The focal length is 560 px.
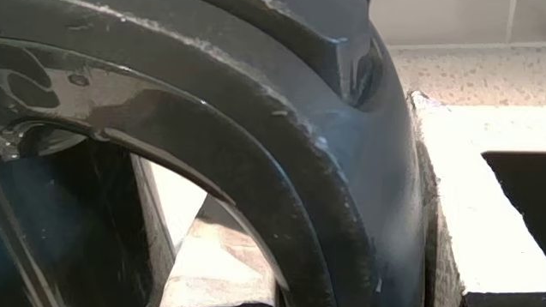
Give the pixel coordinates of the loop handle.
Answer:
(278, 172)

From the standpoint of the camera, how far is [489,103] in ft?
1.255

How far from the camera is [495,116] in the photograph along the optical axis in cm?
37.7

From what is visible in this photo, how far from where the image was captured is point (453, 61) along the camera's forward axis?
1.283 feet

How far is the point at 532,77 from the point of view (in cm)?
37.7

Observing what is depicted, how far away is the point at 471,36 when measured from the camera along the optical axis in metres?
0.385
